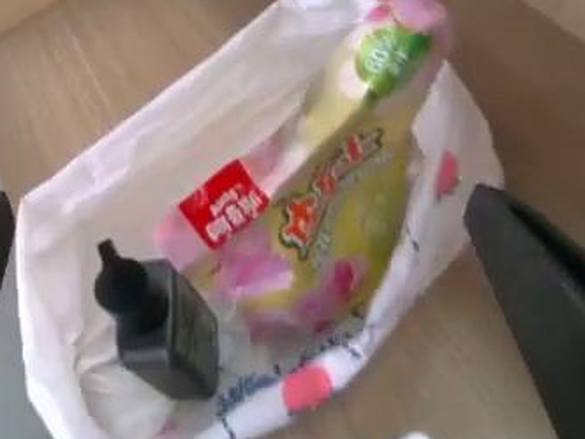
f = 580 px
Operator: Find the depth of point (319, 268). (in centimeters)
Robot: 33.1 centimeters
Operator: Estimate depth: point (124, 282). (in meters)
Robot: 0.300 meters
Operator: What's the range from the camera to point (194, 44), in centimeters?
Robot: 58.7 centimeters
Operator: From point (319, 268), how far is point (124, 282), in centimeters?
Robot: 11.0 centimeters
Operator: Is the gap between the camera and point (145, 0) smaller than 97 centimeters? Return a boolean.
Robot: True
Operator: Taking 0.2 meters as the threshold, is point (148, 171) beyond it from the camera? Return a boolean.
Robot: True
